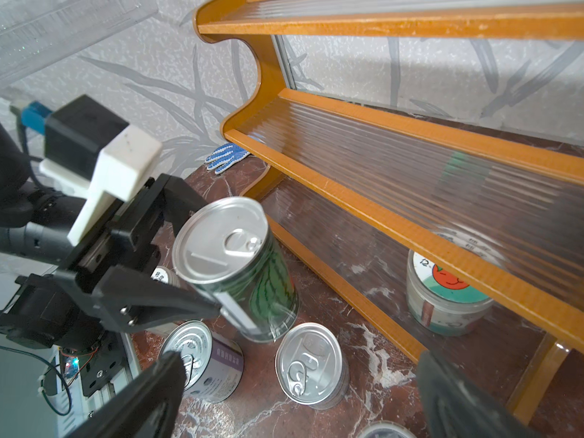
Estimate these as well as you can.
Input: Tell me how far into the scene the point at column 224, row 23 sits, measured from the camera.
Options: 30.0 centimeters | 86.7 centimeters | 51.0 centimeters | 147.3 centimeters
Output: 30.0 centimeters
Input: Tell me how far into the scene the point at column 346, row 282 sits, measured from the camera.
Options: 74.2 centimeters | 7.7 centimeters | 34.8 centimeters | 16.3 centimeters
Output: 34.8 centimeters
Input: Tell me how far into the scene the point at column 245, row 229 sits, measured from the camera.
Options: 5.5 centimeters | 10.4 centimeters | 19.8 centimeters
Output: 19.8 centimeters
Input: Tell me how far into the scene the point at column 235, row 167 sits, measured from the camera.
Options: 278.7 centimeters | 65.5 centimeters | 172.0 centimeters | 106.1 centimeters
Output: 65.5 centimeters
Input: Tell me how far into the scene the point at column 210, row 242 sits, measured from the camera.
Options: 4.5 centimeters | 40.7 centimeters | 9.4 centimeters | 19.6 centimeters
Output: 19.6 centimeters
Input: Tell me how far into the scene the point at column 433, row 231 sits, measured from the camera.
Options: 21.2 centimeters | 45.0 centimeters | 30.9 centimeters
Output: 21.2 centimeters
